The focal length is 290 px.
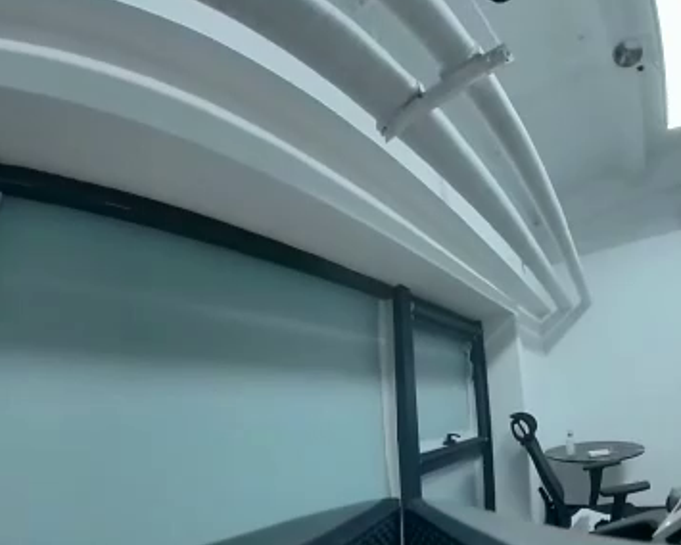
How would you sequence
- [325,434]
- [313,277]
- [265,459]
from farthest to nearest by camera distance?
[313,277]
[325,434]
[265,459]

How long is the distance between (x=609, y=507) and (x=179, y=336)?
2222 mm

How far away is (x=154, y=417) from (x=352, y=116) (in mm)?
1016

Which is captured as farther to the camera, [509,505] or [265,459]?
[509,505]

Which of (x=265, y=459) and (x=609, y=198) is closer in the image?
(x=265, y=459)

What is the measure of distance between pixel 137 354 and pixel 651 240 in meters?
3.353

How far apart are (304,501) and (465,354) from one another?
1.451 metres

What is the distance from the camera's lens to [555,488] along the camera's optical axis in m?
0.875

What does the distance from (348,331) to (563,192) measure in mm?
2781

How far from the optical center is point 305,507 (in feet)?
2.600

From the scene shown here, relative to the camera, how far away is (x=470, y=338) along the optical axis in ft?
5.973

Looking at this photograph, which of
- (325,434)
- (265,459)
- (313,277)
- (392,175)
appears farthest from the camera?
(313,277)

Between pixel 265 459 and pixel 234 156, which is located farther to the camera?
pixel 265 459

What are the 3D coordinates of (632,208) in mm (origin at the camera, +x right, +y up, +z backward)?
(2533, 786, -1895)

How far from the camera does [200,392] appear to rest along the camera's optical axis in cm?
78.5

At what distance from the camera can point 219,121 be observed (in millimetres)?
740

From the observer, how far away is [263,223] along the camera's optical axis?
98.2 centimetres

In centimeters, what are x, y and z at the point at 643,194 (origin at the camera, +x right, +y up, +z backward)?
(261.8, 92.8, -182.8)

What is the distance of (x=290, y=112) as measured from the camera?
2.836ft

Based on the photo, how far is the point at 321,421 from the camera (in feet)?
3.217

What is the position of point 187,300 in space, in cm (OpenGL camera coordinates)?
(-47.2, -6.7, -87.4)

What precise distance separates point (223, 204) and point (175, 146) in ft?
0.780

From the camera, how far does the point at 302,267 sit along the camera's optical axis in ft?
3.746
